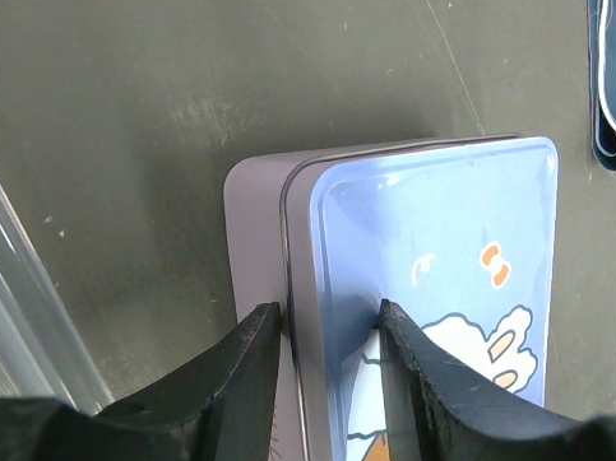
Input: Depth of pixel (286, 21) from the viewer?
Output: around 17.2 cm
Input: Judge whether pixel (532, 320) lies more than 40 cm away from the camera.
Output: no
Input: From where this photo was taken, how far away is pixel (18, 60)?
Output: around 13.1 cm
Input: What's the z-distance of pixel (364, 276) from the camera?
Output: around 14.1 cm
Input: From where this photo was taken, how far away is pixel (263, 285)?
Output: around 15.1 cm
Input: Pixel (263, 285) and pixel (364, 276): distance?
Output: around 3.1 cm
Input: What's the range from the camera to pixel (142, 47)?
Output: around 14.8 cm
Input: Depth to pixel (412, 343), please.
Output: around 10.7 cm
